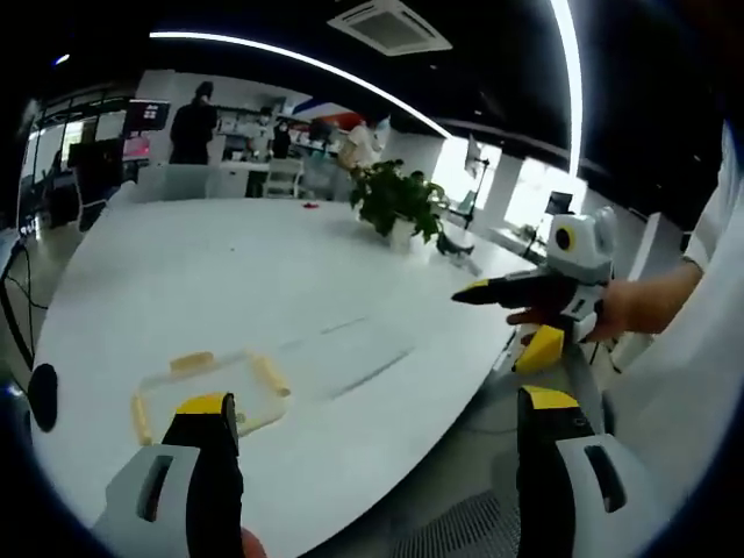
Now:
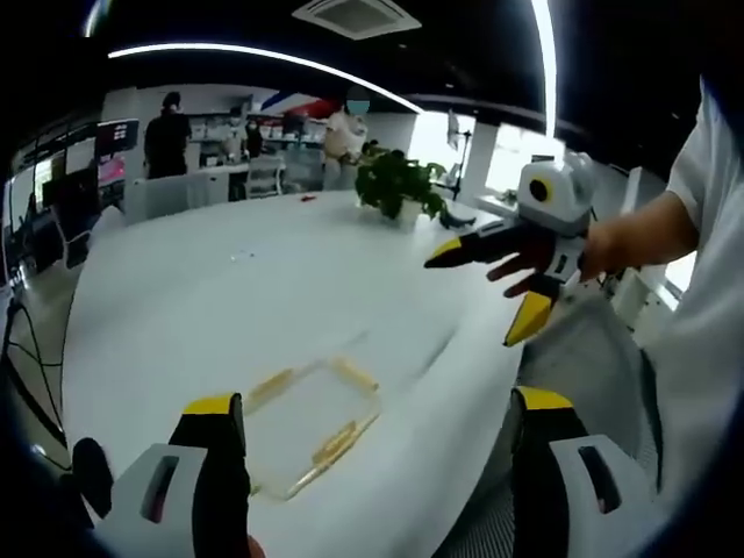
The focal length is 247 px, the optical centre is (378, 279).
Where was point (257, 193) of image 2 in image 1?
[274, 194]
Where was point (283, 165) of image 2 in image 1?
[302, 170]
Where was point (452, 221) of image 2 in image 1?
[449, 246]
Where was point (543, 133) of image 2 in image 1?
[566, 170]
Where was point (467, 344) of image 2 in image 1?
[411, 372]
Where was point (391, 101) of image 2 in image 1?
[419, 122]
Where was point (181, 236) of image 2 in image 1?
[179, 222]
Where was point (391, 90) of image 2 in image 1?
[420, 110]
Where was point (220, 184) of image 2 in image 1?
[239, 179]
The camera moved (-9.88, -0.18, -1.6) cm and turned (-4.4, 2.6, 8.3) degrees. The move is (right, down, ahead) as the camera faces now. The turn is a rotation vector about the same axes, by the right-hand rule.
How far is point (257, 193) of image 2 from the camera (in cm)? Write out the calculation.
Same point in image 1: (274, 194)
Lens distortion: too large to triangulate
Depth by eye ≈ 265.6 cm
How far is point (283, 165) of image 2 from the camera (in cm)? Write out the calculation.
Same point in image 1: (302, 170)
Lens distortion: too large to triangulate
Depth by eye ≈ 265.2 cm
